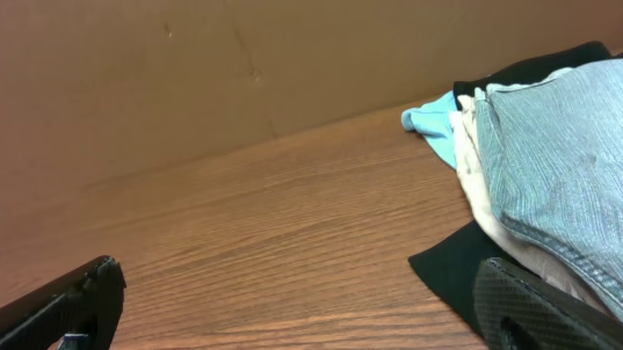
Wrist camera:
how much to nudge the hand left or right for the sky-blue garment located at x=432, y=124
It comes to 6.7 inches right.
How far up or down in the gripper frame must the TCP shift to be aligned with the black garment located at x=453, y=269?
The gripper should go 5.8 inches down.
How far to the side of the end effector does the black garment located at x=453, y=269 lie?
Approximately 4.8 inches right.
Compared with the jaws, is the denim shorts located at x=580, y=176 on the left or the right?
Easy: right.
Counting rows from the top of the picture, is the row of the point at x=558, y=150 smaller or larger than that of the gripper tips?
The row number is smaller for the point at x=558, y=150.
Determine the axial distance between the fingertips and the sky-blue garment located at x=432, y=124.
Roughly 14.9 inches ahead of the tips.
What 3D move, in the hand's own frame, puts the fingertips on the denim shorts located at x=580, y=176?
You'd move 7.9 inches right, 2.5 inches down and 6.3 inches forward.
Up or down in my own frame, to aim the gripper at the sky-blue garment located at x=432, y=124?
You'd move down.
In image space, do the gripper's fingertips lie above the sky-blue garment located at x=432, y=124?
No.
